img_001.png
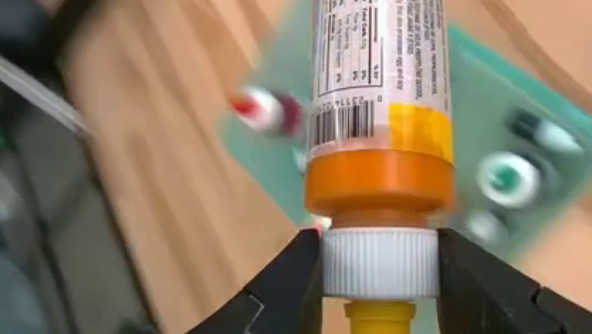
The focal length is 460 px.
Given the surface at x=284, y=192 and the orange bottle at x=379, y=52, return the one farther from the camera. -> the surface at x=284, y=192
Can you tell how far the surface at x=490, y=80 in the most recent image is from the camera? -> about 33.6 centimetres
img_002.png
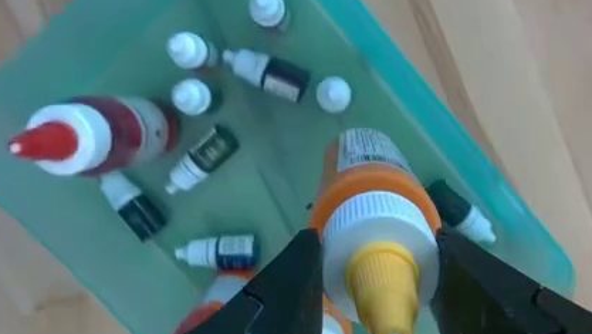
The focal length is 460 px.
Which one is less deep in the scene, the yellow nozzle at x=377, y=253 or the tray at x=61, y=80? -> the yellow nozzle
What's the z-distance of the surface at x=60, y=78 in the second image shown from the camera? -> about 28.1 centimetres
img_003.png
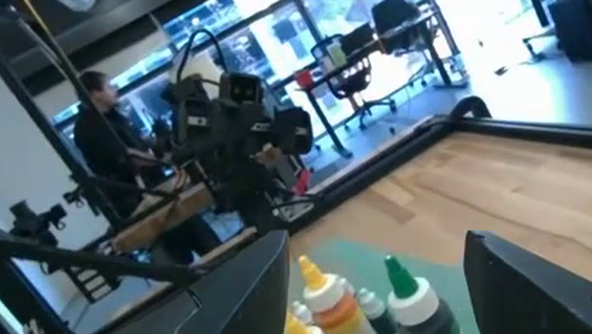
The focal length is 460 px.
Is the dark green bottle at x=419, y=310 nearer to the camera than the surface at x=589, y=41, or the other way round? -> the dark green bottle at x=419, y=310
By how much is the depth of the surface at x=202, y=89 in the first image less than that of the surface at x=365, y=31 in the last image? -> 370.4 centimetres
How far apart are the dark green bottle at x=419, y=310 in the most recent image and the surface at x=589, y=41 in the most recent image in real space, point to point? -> about 375.8 centimetres
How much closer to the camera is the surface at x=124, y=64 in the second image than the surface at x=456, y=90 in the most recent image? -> 388.5 centimetres
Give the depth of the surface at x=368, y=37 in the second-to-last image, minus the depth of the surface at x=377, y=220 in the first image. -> 16.9 centimetres
